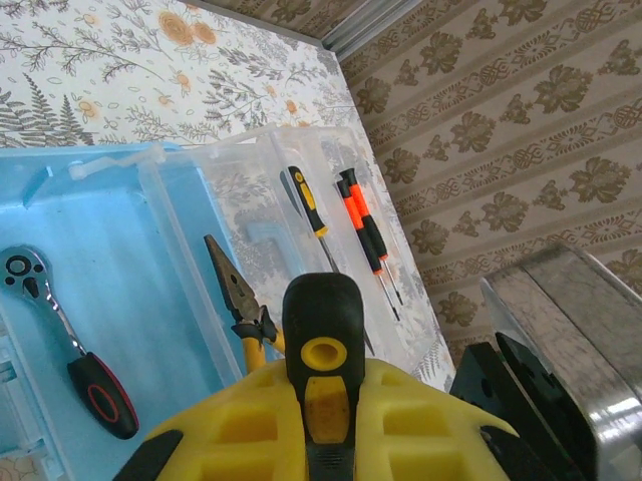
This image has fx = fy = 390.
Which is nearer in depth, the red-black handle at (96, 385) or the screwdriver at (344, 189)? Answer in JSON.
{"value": "red-black handle"}
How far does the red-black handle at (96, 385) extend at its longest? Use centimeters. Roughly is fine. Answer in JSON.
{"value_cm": 7}
